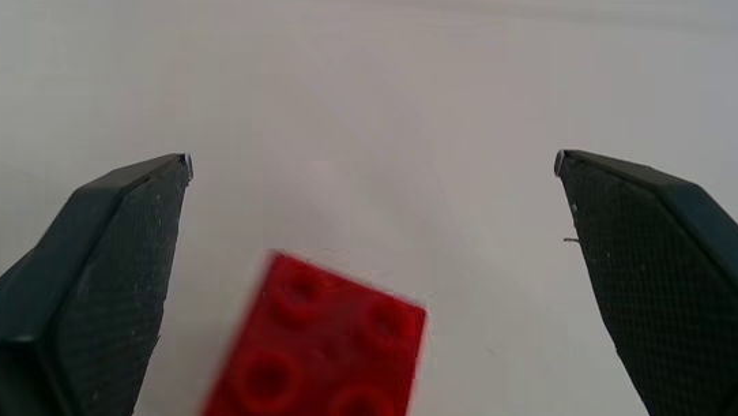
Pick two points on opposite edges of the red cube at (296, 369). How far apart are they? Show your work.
Real size ≈ 3.5 cm
Edges: (227, 355), (411, 393)
Size in pixels = √((411 - 227)² + (393 - 355)²) = 188 px
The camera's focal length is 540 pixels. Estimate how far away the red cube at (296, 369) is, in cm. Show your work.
Distance from the camera = focal length × real size / size in pixels = 540 × 3.5 / 188 = 10.1 cm
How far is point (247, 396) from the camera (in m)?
0.093
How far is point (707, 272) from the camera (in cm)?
6.3
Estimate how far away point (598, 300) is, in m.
0.088
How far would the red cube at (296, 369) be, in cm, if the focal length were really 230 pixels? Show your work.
Distance from the camera = focal length × real size / size in pixels = 230 × 3.5 / 188 = 4.3 cm
